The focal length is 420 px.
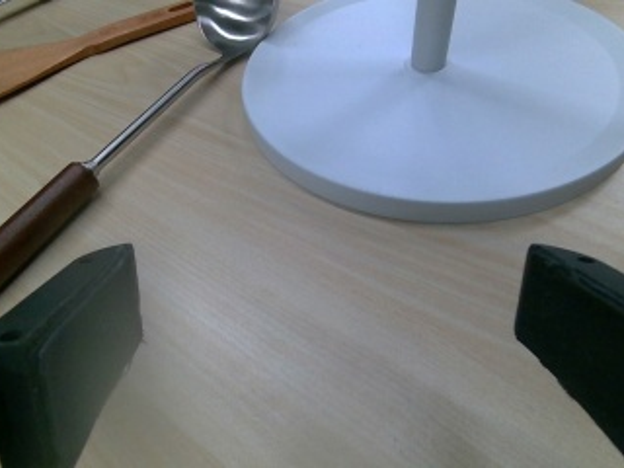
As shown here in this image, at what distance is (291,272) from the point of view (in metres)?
0.170

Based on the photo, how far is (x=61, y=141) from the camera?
238 mm

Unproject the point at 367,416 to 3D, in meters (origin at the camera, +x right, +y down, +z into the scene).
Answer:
(0.017, 0.058, 0.135)

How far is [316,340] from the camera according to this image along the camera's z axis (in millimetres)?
152

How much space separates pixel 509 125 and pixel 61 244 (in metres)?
0.212

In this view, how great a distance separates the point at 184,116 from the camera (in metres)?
0.241

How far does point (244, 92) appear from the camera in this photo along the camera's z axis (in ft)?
0.755

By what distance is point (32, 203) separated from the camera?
0.602 ft

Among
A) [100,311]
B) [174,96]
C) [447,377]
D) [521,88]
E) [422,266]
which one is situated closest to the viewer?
[100,311]

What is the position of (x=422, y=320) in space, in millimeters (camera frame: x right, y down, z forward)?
(39, 31, 153)

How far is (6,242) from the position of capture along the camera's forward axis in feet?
0.570

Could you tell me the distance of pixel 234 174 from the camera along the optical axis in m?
0.207

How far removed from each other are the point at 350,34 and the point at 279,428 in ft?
0.739

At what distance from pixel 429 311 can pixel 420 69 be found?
137 millimetres

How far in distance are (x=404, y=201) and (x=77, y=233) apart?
15.0 centimetres

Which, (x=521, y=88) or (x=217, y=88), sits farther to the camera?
(x=217, y=88)

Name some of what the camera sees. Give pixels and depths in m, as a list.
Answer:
- spatula (2, 75): 0.280 m

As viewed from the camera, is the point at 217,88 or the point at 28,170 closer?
the point at 28,170
